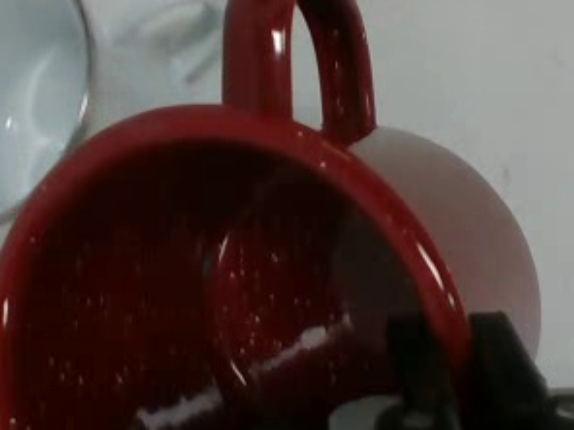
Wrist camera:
Question: Is the separation between the red mug at column 227, row 326 and the camera under 20 cm?
Answer: Nope.

Question: Tell me the distance from the viewpoint to the surface at column 18, row 26. Use a full sentence.
Answer: In camera coordinates, the surface at column 18, row 26 has a depth of 37.5 cm.

Question: What is the depth value of the surface at column 373, row 39? Use a full sentence.
Answer: The estimated depth of the surface at column 373, row 39 from the camera is 38.8 cm.

Question: So how far away from us is the surface at column 191, row 367 in this picture? Use a full sentence.
Answer: From where the picture was taken, the surface at column 191, row 367 is about 25.9 cm away.

Question: What's the range from the camera to the surface at column 344, row 252? Use a full sentence.
Answer: The surface at column 344, row 252 appears at a camera distance of 26.1 cm.

